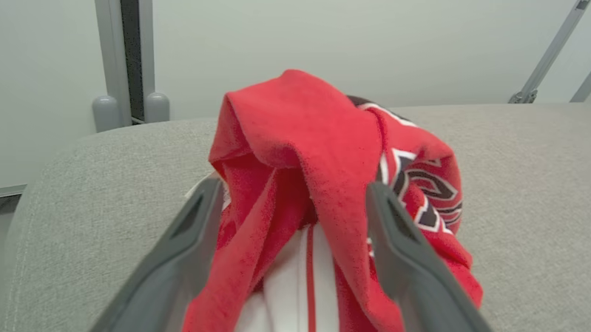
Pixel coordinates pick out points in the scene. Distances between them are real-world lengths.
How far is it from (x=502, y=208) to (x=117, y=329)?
0.34 m

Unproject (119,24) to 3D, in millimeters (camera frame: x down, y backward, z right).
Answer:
(-201, -511, -251)

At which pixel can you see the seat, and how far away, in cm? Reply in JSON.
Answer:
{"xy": [566, 204], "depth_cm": 34.9}

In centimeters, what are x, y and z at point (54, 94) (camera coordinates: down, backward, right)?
(-10.6, -52.8, -35.7)

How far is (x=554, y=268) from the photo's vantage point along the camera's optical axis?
0.906 ft

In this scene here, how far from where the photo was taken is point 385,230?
83 mm

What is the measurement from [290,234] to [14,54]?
52.5 cm

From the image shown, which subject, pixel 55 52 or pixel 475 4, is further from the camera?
pixel 475 4

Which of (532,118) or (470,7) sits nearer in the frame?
(532,118)

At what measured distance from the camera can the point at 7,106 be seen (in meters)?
0.51

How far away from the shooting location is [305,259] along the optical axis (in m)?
0.15

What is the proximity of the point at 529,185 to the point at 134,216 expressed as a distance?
373 mm

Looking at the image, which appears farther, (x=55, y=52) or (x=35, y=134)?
(x=35, y=134)

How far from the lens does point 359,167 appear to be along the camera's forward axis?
0.13 m

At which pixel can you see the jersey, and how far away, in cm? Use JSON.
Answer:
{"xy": [299, 129], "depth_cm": 13.6}

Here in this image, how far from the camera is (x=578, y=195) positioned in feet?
1.20

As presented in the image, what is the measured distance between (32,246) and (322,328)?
0.753 feet

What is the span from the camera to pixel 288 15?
0.60m

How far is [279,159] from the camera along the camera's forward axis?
0.13m
